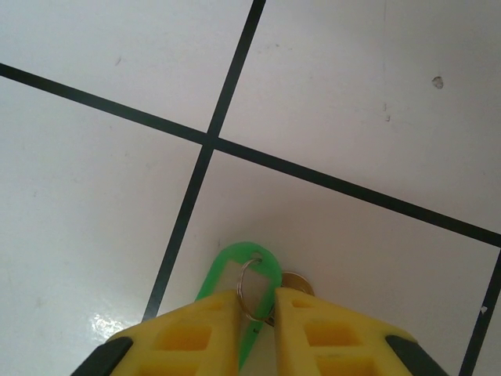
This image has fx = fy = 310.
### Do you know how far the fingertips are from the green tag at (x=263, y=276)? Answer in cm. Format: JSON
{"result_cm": 0.9}

